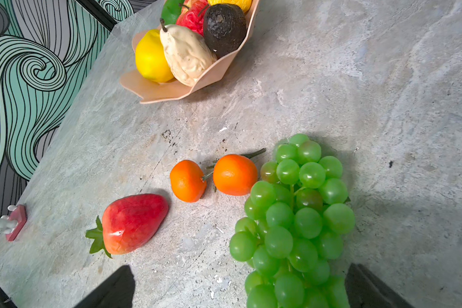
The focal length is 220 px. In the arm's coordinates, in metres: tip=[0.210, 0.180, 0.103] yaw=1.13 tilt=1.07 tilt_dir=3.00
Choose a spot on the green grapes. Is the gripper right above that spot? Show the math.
Green grapes: pixel (293, 223)
Going straight down, the gripper lands at: (276, 279)
Gap right in the picture ≈ 0.014 m
Gap up in the picture ≈ 0.030 m
Picture right, in the arm's axes = (cos(yaw), sin(yaw)) = (cos(1.13), sin(1.13)) = (0.427, 0.904)
Picture up, in the arm's axes = (-sin(yaw), cos(yaw)) = (-0.904, 0.427)
Move = gap right × picture right + gap up × picture up = 0.014 × (0.427, 0.904) + 0.030 × (-0.904, 0.427) = (-0.021, 0.025) m
Target = tip + move = (0.210, 0.180) + (-0.021, 0.025) = (0.189, 0.205) m
Length of the move = √((-0.021)² + 0.025²) = 0.033 m
Lined up (within 0.02 m)? 0.033 ≥ 0.02, so no
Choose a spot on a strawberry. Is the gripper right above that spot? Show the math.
Strawberry: pixel (131, 223)
Going straight down, the gripper lands at: (276, 279)
Gap right in the picture ≈ -0.165 m
Gap up in the picture ≈ 0.053 m
Picture right, in the arm's axes = (cos(yaw), sin(yaw)) = (cos(1.13), sin(1.13)) = (0.427, 0.904)
Picture up, in the arm's axes = (-sin(yaw), cos(yaw)) = (-0.904, 0.427)
Move = gap right × picture right + gap up × picture up = -0.165 × (0.427, 0.904) + 0.053 × (-0.904, 0.427) = (-0.118, -0.127) m
Target = tip + move = (0.210, 0.180) + (-0.118, -0.127) = (0.092, 0.053) m
Length of the move = √((-0.118)² + (-0.127)²) = 0.173 m
Lined up (within 0.02 m)? 0.173 ≥ 0.02, so no
